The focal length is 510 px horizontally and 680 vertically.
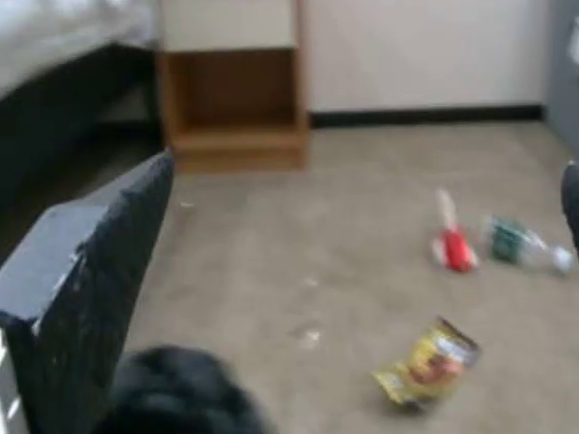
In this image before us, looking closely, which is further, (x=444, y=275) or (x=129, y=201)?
(x=444, y=275)

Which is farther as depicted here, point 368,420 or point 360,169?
point 360,169

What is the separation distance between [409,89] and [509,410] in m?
1.136

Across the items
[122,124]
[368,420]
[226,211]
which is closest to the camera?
[368,420]

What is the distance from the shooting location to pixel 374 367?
2.701 ft

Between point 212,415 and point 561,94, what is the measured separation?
1.541m

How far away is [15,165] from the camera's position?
36.61 inches

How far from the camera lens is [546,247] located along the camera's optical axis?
98.5cm

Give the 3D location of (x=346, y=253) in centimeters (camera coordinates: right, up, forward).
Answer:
(12.9, -5.8, 110.9)

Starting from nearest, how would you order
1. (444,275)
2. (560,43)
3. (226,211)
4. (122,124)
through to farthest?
1. (444,275)
2. (226,211)
3. (560,43)
4. (122,124)

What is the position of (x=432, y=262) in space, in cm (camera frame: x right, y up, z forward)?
(30.7, -7.1, 105.5)

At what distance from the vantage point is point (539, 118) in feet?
5.577

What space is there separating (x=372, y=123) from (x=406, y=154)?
0.840 ft

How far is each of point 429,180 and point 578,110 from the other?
481mm

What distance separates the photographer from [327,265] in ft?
3.504

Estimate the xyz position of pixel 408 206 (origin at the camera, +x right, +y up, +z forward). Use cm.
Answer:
(30.4, 2.0, 126.2)

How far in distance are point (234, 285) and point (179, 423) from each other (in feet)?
2.273

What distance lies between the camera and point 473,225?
1.163m

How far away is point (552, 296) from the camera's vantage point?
0.927 metres

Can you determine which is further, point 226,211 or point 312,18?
point 312,18

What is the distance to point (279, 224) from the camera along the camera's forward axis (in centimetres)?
123.5

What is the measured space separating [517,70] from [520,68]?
1.1cm

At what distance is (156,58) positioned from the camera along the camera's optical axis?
1.671 metres
